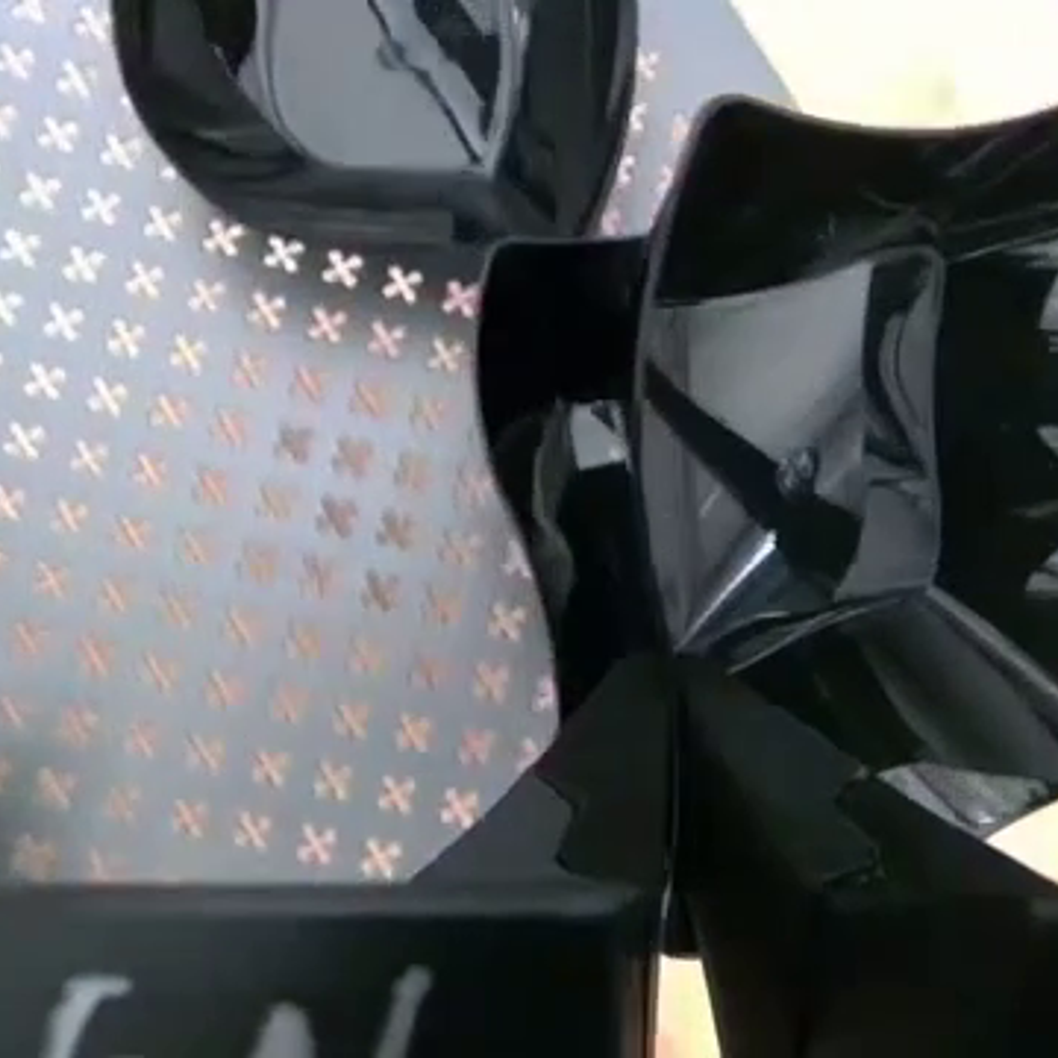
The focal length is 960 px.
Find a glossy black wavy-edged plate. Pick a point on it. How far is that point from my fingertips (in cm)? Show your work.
Where the fingertips would meet: pixel (675, 706), depth ≈ 11.0 cm
Glossy black wavy-edged plate: pixel (407, 121), depth ≈ 16.4 cm
Forward = object depth - fingertip depth = 16.4 - 11.0 = 5.4 cm
Right of the fingertips ≈ -4.1 cm
Down from the fingertips ≈ -9.1 cm
Total distance = √(forward² + right² + down²) = √(5.4² + (-4.1)² + (-9.1)²) = 11.3 cm
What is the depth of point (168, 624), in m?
0.165
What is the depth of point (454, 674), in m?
0.169
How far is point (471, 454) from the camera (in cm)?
17.5
